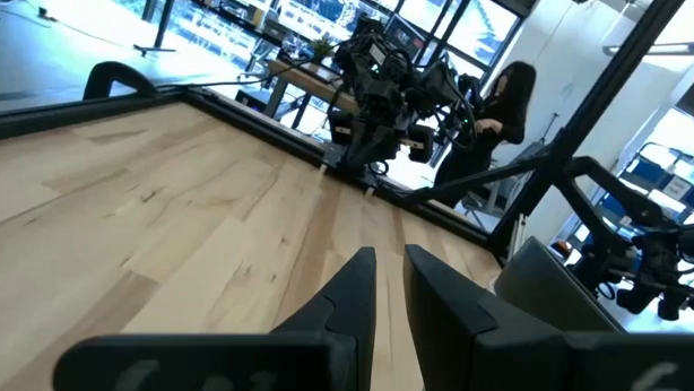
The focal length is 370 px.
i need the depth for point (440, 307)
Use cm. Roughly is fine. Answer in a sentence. The depth of point (440, 307) is 7 centimeters.
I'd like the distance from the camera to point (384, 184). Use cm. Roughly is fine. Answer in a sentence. Point (384, 184) appears at a camera distance of 81 centimeters.
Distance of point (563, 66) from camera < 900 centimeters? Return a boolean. true
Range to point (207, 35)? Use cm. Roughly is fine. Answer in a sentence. In this image, the depth of point (207, 35) is roughly 465 centimeters.
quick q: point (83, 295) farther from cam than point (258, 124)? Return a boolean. false
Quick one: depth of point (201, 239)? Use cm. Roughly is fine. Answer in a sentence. The scene depth at point (201, 239) is 39 centimeters.
